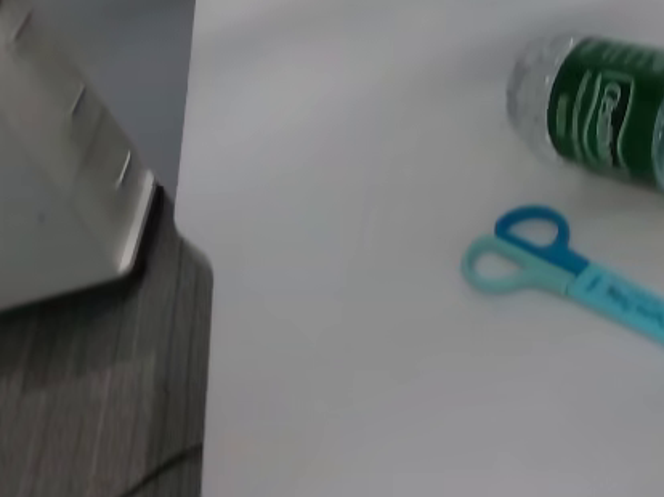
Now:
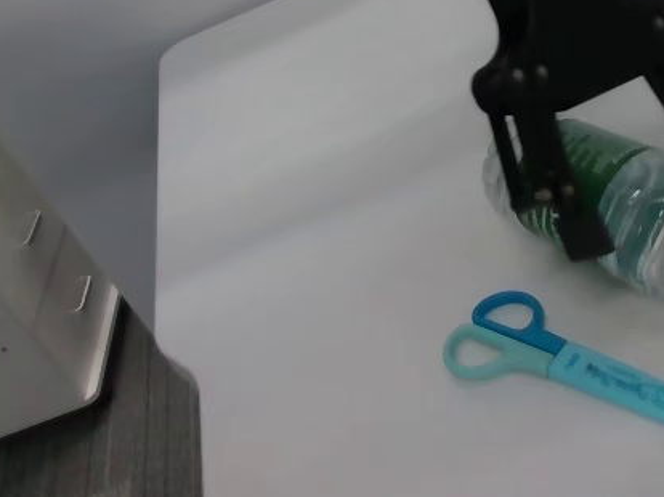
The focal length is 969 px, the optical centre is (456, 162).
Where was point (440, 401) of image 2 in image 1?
[454, 310]
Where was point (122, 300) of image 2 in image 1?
[160, 180]
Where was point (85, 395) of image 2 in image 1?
[119, 267]
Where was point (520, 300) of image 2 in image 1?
[546, 215]
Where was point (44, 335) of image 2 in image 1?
[81, 207]
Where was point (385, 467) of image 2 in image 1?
[392, 369]
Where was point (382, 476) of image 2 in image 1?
[388, 379]
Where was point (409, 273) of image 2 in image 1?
[435, 178]
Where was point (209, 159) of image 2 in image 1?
[244, 44]
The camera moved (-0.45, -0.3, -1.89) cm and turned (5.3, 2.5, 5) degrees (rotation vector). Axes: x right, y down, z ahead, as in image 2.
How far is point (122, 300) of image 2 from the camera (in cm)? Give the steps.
Match in image 1: (160, 180)
Lens distortion: small
With the camera's turn undone = (160, 180) rotated by (-5.3, -2.5, -5) degrees = (118, 299)
Parallax in x = 118 − 122 = -4 px, too small to triangulate
Depth by eye ≈ 190.6 cm
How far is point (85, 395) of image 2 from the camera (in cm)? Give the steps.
Match in image 1: (119, 267)
Lens distortion: small
With the camera's turn undone = (119, 267) rotated by (-5.3, -2.5, -5) degrees = (80, 393)
Parallax in x = 80 − 85 = -5 px, too small to triangulate
Depth by eye ≈ 164.6 cm
